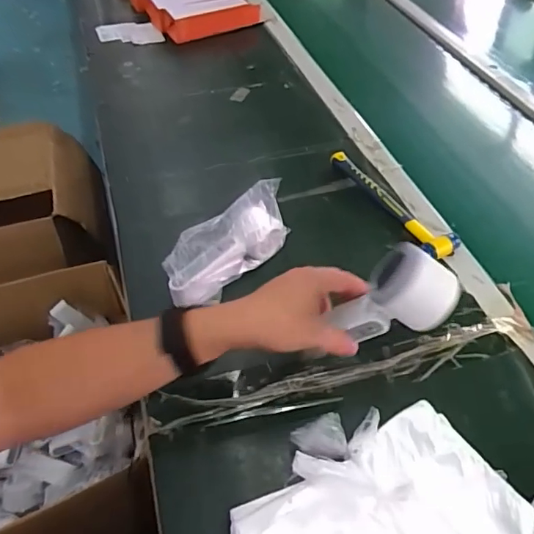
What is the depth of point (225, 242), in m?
0.594
